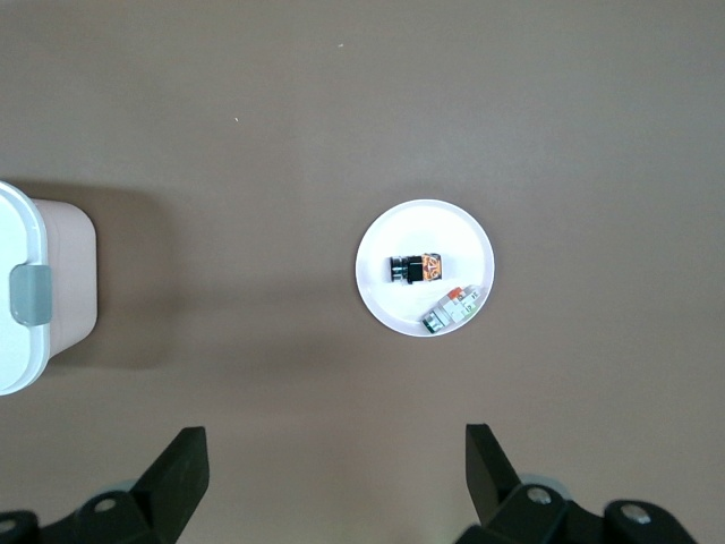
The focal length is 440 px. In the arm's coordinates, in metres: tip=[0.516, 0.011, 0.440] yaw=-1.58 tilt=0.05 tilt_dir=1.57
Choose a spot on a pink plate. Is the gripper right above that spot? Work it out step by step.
Pink plate: at (385, 294)
Going straight down, the gripper lands at: (370, 279)
Gap right in the image ~ 0.021 m
Gap up in the image ~ -0.020 m
Image right, in the arm's axes = (cos(yaw), sin(yaw)) = (cos(-1.58), sin(-1.58)) = (-0.009, -1.000)
Image up, in the arm's axes = (-sin(yaw), cos(yaw)) = (1.000, -0.009)
Move = gap right * image right + gap up * image up = 0.021 * (-0.009, -1.000) + (-0.020) * (1.000, -0.009) = (-0.020, -0.021) m
Target = tip + move = (0.516, 0.011) + (-0.020, -0.021) = (0.496, -0.010) m
Length of the move = sqrt((-0.020)**2 + (-0.021)**2) = 0.029 m
Lined up (within 0.02 m)? 0.029 >= 0.02, so no
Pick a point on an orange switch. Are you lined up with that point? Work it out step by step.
Orange switch: at (415, 268)
Going straight down, the gripper lands at: (370, 279)
Gap right in the image ~ 0.060 m
Gap up in the image ~ 0.019 m
Image right, in the arm's axes = (cos(yaw), sin(yaw)) = (cos(-1.58), sin(-1.58)) = (-0.009, -1.000)
Image up, in the arm's axes = (-sin(yaw), cos(yaw)) = (1.000, -0.009)
Move = gap right * image right + gap up * image up = 0.060 * (-0.009, -1.000) + 0.019 * (1.000, -0.009) = (0.018, -0.060) m
Target = tip + move = (0.516, 0.011) + (0.018, -0.060) = (0.534, -0.049) m
Length of the move = sqrt(0.018**2 + (-0.060)**2) = 0.063 m
Lined up (within 0.02 m)? 0.063 >= 0.02, so no
